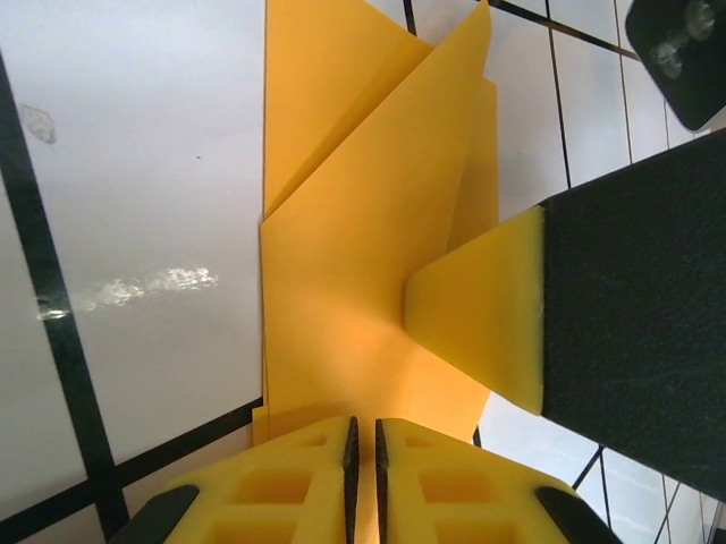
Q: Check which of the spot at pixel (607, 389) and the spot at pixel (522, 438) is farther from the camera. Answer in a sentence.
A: Between the spot at pixel (607, 389) and the spot at pixel (522, 438), the more distant from the lens is the spot at pixel (522, 438).
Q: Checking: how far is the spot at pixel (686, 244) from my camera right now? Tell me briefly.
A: The spot at pixel (686, 244) sits 6.3 cm from the camera.
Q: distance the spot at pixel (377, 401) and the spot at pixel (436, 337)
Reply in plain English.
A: Straight-line distance, the spot at pixel (377, 401) to the spot at pixel (436, 337): 2.4 cm.
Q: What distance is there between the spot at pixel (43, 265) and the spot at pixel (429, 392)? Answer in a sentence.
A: A straight line from the spot at pixel (43, 265) to the spot at pixel (429, 392) would be 9.5 cm long.
